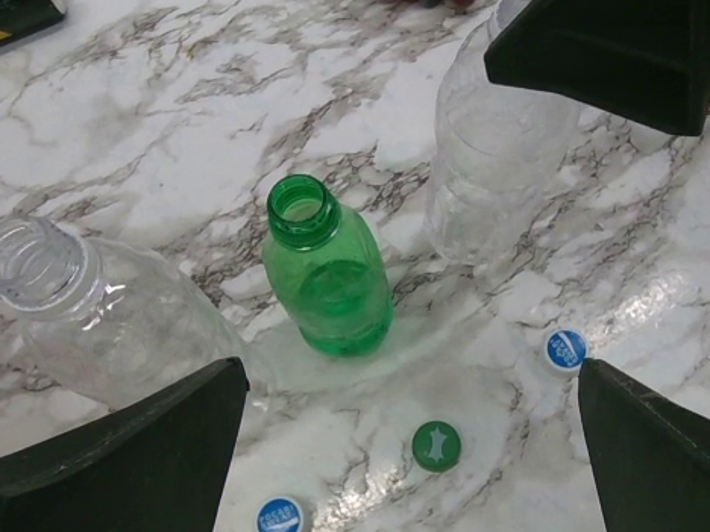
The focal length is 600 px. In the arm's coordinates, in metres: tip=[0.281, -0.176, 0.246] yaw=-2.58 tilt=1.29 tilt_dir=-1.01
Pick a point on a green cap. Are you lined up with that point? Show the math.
Green cap: at (436, 444)
Where the gripper would land if lowered vertically: (428, 483)
Gap right in the picture ≈ 0.005 m
Gap up in the picture ≈ 0.021 m
Picture right, in the arm's axes = (cos(yaw), sin(yaw)) = (cos(-2.58), sin(-2.58)) = (-0.846, -0.533)
Picture up, in the arm's axes = (-sin(yaw), cos(yaw)) = (0.533, -0.846)
Move = gap right × picture right + gap up × picture up = 0.005 × (-0.846, -0.533) + 0.021 × (0.533, -0.846) = (0.007, -0.020) m
Target = tip + move = (0.281, -0.176) + (0.007, -0.020) = (0.288, -0.196) m
Distance to move = √(0.007² + (-0.020)²) = 0.021 m
Lined up (within 0.02 m)? 0.021 ≥ 0.02, so no
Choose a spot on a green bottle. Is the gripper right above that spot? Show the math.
Green bottle: at (320, 255)
Where the gripper would land if lowered vertically: (428, 483)
Gap right in the picture ≈ -0.045 m
Gap up in the picture ≈ 0.083 m
Picture right, in the arm's axes = (cos(yaw), sin(yaw)) = (cos(-2.58), sin(-2.58)) = (-0.846, -0.533)
Picture up, in the arm's axes = (-sin(yaw), cos(yaw)) = (0.533, -0.846)
Move = gap right × picture right + gap up × picture up = -0.045 × (-0.846, -0.533) + 0.083 × (0.533, -0.846) = (0.082, -0.046) m
Target = tip + move = (0.281, -0.176) + (0.082, -0.046) = (0.363, -0.222) m
Distance to move = √(0.082² + (-0.046)²) = 0.094 m
Lined up (within 0.02 m)? 0.094 ≥ 0.02, so no
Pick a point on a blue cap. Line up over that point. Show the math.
Blue cap: at (281, 520)
Where the gripper would land if lowered vertically: (428, 483)
Gap right in the picture ≈ -0.083 m
Gap up in the picture ≈ -0.022 m
Picture right, in the arm's axes = (cos(yaw), sin(yaw)) = (cos(-2.58), sin(-2.58)) = (-0.846, -0.533)
Picture up, in the arm's axes = (-sin(yaw), cos(yaw)) = (0.533, -0.846)
Move = gap right × picture right + gap up × picture up = -0.083 × (-0.846, -0.533) + (-0.022) × (0.533, -0.846) = (0.058, 0.063) m
Target = tip + move = (0.281, -0.176) + (0.058, 0.063) = (0.339, -0.113) m
Distance to move = √(0.058² + 0.063²) = 0.086 m
Lined up before the move (within 0.02 m)? 0.086 ≥ 0.02, so no
